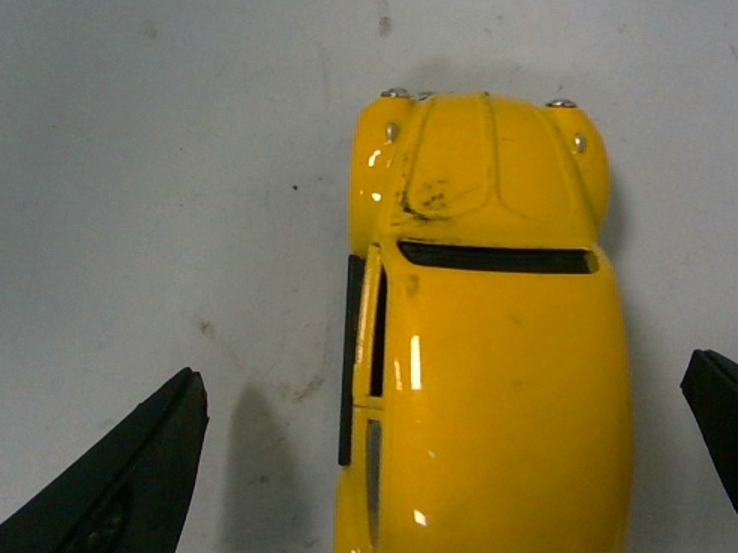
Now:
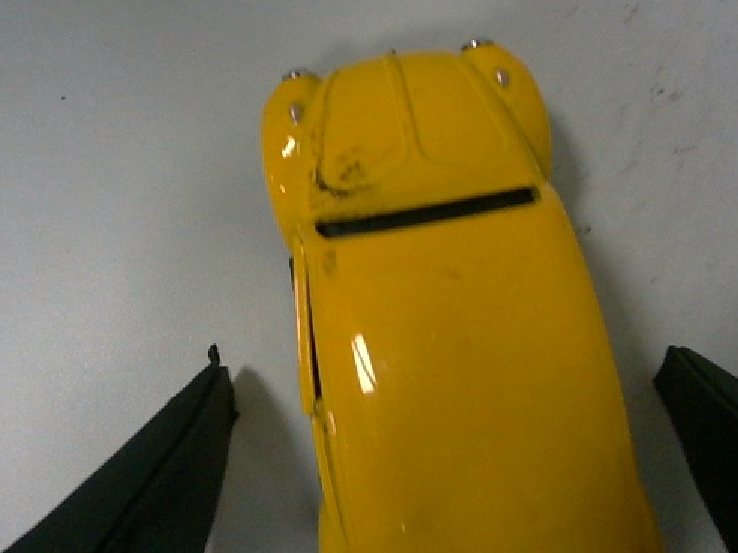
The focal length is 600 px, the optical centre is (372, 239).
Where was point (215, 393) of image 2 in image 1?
on the gripper
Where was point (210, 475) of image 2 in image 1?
on the gripper
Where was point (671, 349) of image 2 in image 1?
on the gripper
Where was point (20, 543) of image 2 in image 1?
on the gripper
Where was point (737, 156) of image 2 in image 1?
out of view
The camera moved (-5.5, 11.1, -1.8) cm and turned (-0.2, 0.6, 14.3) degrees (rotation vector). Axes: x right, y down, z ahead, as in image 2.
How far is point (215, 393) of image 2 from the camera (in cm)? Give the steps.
Same point in image 1: it moves with the camera, so can't triangulate
Depth ≈ 9.0 cm
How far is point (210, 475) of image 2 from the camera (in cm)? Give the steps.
Same point in image 1: it moves with the camera, so can't triangulate
Depth ≈ 8.8 cm
